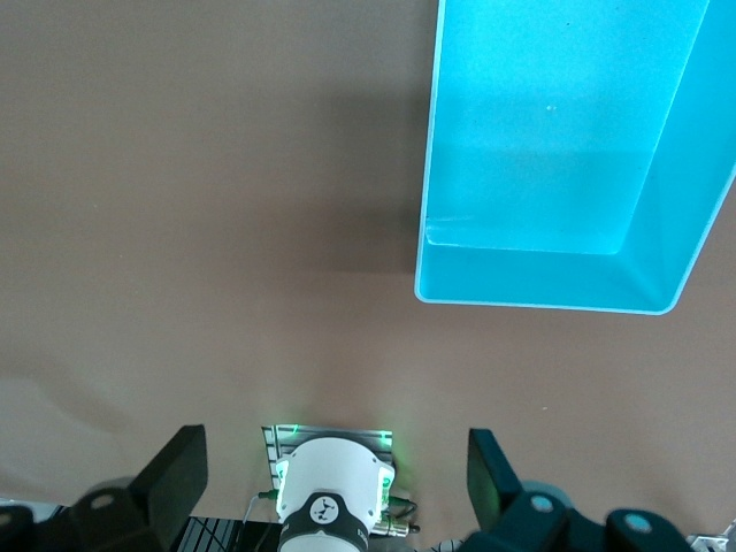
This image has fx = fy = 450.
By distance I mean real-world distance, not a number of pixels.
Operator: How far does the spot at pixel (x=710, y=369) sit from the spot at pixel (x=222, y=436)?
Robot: 68.5 centimeters
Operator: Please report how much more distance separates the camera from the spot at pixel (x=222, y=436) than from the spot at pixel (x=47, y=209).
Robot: 18.5 centimeters
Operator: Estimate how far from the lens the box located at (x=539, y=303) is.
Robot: 41.3 centimeters
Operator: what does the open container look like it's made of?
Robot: Smooth plastic, by the look
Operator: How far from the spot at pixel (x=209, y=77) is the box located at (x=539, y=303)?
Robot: 37.7 centimeters
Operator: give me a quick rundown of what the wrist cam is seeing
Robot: An open, empty-looking bin sits at the upper right on a plain brownish surface. Two dark gripper fingers poke in from the bottom corners. Between them at the bottom edge is a white rounded piece of equipment with a dark band, a round logo and some cables.
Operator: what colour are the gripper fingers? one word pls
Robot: Black
